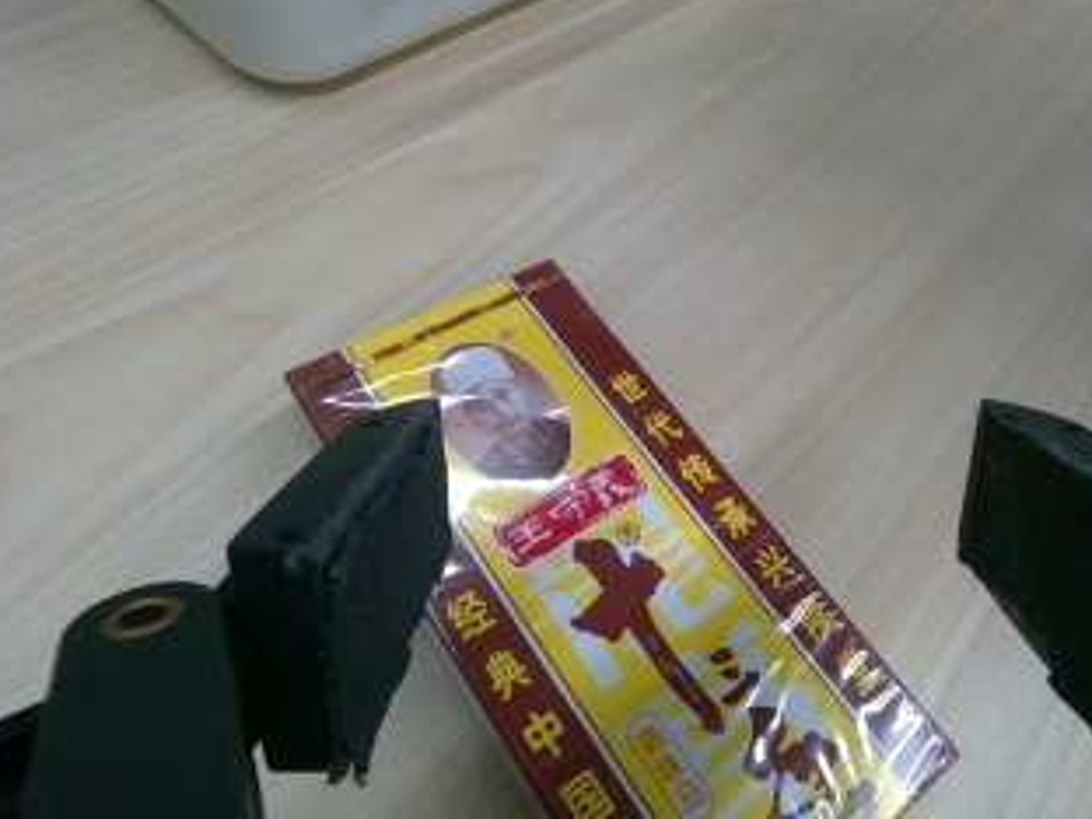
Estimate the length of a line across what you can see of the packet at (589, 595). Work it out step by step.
True span ~ 5.7 cm
Edge pixels: (472, 692), (729, 481)
Apparent span = sqrt((729 - 472)**2 + (692 - 481)**2) = 333 px
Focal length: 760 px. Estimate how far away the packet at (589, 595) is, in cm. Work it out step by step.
Depth = focal length * true span / apparent span = 760 * 5.7 / 333 = 13.0 cm
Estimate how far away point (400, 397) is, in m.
0.139
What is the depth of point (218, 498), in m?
0.148
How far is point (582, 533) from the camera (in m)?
0.131
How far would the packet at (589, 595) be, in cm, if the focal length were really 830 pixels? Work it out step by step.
Depth = focal length * true span / apparent span = 830 * 5.7 / 333 = 14.2 cm
